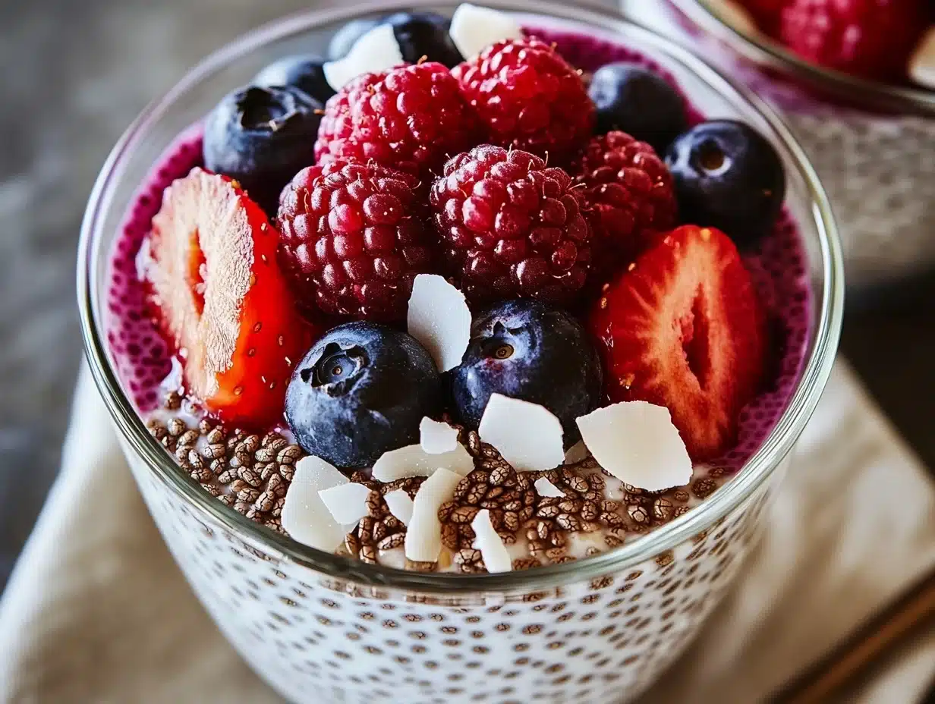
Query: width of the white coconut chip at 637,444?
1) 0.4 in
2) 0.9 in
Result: 1
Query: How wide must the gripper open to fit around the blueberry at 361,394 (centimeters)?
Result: 1.7 cm
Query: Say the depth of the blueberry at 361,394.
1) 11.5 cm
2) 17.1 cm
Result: 2
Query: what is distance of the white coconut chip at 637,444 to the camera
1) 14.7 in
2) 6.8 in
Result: 2
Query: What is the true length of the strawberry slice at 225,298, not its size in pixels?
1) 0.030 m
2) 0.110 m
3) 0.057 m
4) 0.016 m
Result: 1
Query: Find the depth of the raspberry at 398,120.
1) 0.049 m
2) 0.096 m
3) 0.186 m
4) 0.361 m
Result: 3
